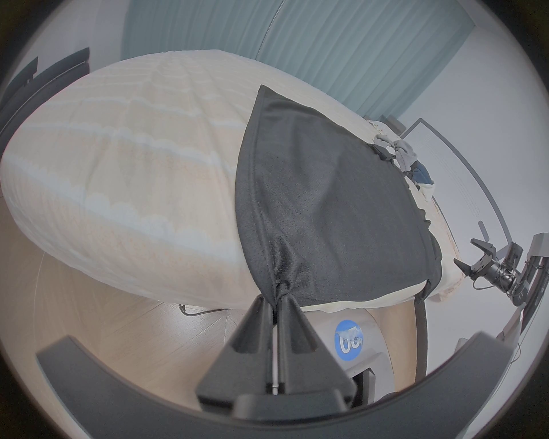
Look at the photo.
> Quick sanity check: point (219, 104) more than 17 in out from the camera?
No.
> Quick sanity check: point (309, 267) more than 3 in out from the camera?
Yes.
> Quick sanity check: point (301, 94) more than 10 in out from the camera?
Yes.
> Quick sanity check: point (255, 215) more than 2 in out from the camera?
Yes.
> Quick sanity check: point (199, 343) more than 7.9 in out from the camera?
Yes.
